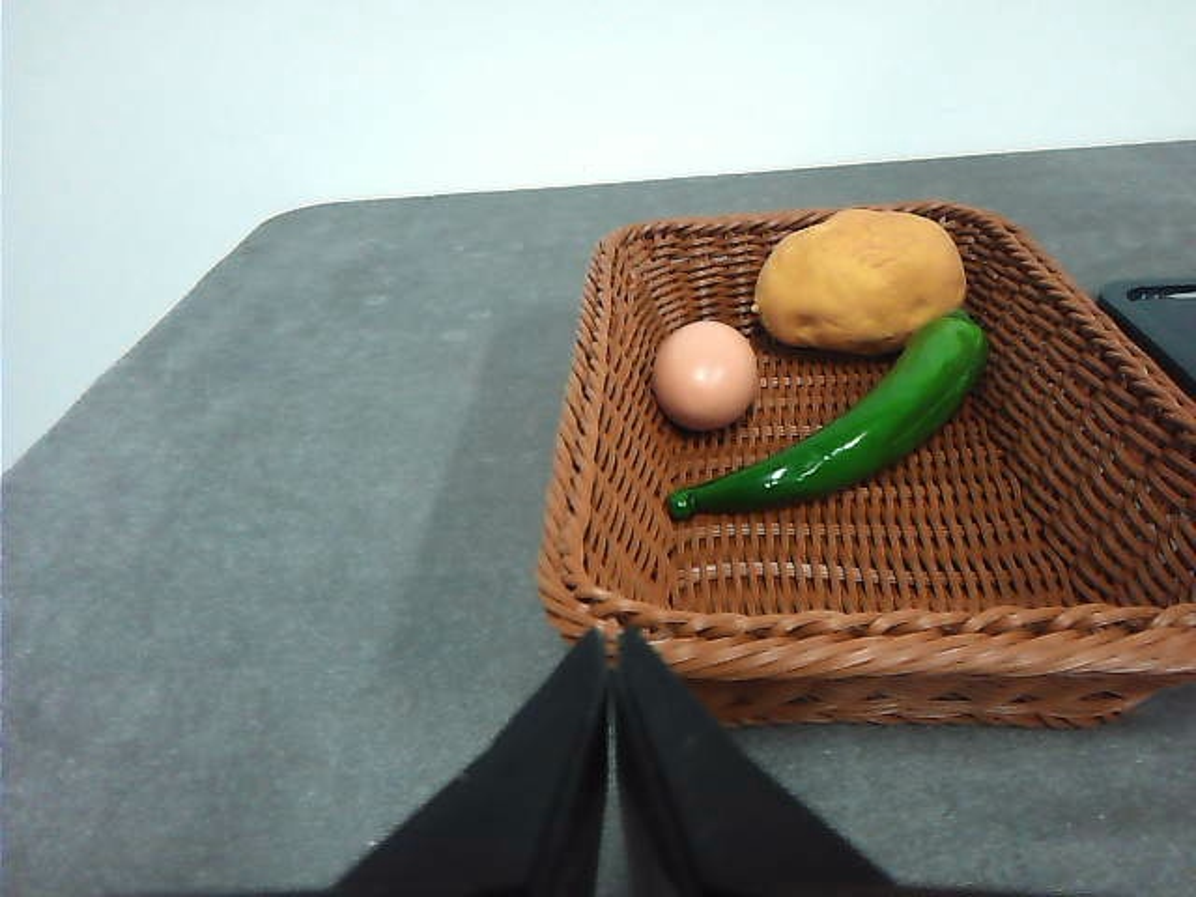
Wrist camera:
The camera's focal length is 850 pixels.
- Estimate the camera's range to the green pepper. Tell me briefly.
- 30.9 centimetres, roughly.
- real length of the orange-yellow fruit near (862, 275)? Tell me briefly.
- I'd put the orange-yellow fruit near (862, 275) at 9.1 centimetres.
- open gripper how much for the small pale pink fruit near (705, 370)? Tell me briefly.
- I'd say 4.3 centimetres.
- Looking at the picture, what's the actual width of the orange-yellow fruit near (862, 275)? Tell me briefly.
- Roughly 6.4 centimetres.
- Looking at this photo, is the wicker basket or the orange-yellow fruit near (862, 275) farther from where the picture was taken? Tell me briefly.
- The orange-yellow fruit is deeper.
